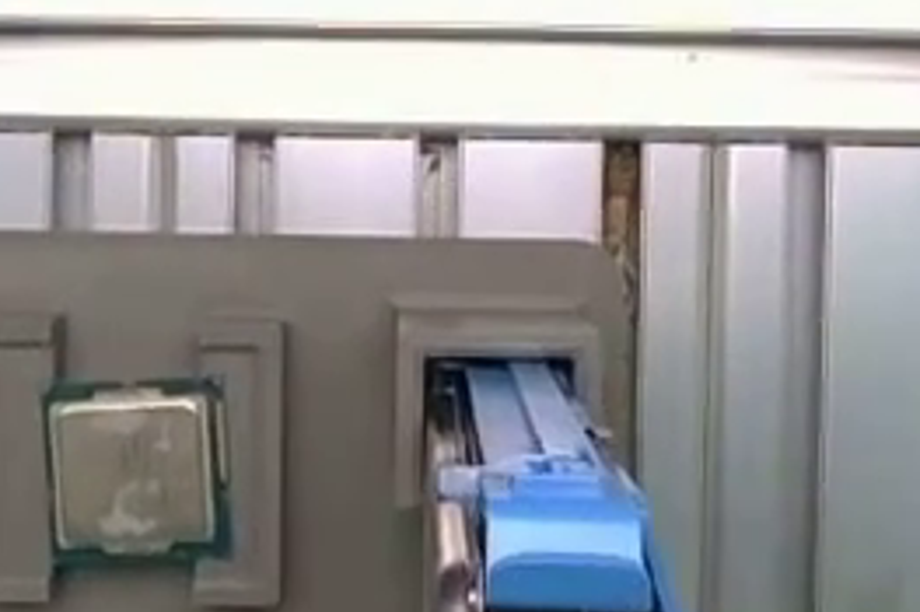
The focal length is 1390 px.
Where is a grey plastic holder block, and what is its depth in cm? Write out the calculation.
Position in the image: (239, 347)
Edge pixels: (237, 319), (237, 606)
Span in the image = 606 - 319 = 287 px
Real span ≈ 5.9 cm
Distance from the camera = focal length * real span / span in the image = 1390 * 5.9 / 287 = 28.6 cm
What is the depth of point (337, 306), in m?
0.292
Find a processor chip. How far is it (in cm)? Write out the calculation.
Position in the image: (138, 466)
Edge pixels: (51, 472), (226, 467)
Span in the image = sqrt((226 - 51)^2 + (472 - 467)^2) = 175 px
Real span ≈ 3.6 cm
Distance from the camera = focal length * real span / span in the image = 1390 * 3.6 / 175 = 28.6 cm
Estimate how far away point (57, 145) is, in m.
0.301
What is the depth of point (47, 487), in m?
0.283
